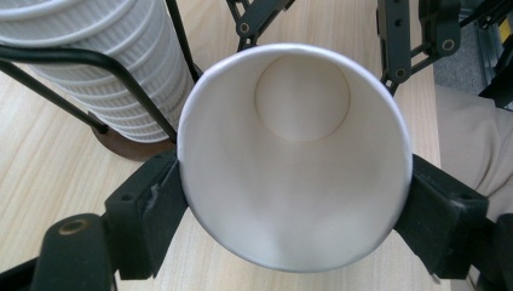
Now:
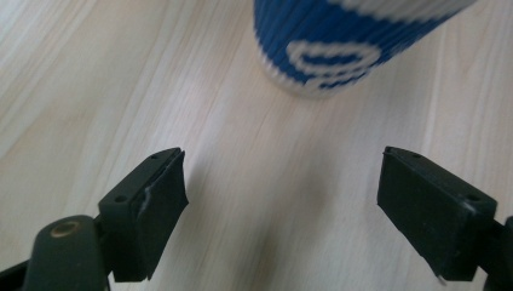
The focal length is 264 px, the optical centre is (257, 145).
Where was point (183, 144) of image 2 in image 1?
out of view
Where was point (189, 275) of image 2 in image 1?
out of view
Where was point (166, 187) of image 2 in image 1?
on the gripper
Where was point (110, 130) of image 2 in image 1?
out of view
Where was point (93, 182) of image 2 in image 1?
out of view
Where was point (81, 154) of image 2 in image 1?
out of view
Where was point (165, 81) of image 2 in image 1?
out of view
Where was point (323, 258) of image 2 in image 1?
out of view
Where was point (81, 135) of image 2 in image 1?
out of view
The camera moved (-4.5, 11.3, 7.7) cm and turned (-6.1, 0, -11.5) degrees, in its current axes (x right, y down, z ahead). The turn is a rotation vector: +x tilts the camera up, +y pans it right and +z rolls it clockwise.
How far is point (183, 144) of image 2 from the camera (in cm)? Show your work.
Match in image 1: out of view, so can't triangulate
Depth by eye ≈ 12.1 cm
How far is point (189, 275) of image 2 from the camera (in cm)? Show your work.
Match in image 1: out of view, so can't triangulate
Depth by eye ≈ 11.0 cm
